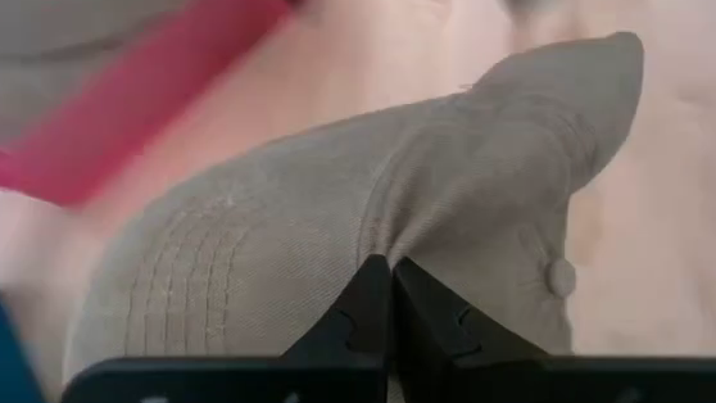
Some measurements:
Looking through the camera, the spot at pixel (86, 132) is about 236 mm away.
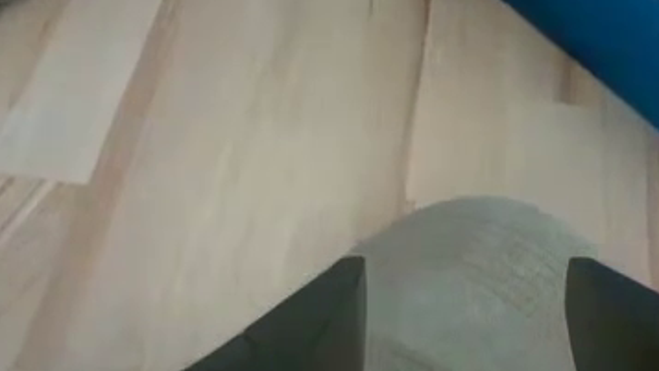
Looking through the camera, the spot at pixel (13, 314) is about 256 mm away.
